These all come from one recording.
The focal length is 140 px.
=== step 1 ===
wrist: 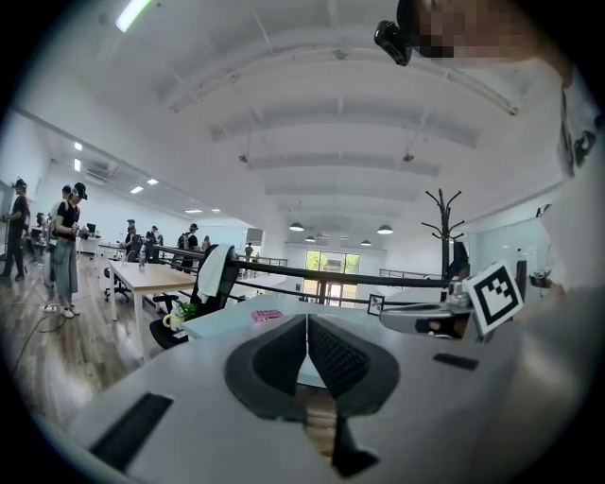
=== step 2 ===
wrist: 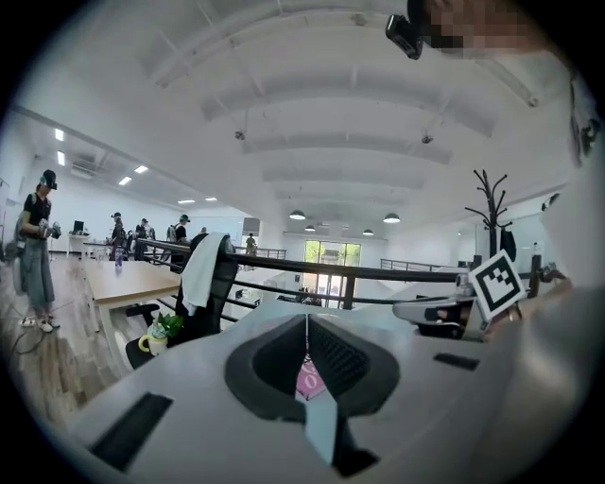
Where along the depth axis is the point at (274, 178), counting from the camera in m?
about 4.62 metres
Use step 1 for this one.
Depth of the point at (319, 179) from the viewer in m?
about 4.21 metres
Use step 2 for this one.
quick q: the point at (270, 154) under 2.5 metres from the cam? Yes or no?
no
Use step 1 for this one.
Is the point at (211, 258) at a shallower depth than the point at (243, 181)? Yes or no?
yes
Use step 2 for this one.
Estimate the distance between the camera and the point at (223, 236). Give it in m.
about 0.85 metres
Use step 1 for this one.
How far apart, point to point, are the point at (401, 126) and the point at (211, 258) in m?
about 3.50 metres
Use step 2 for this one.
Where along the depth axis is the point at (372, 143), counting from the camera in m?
about 2.78 metres
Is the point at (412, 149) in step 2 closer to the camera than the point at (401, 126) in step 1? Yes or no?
no
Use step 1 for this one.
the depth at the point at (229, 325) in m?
about 0.60 metres
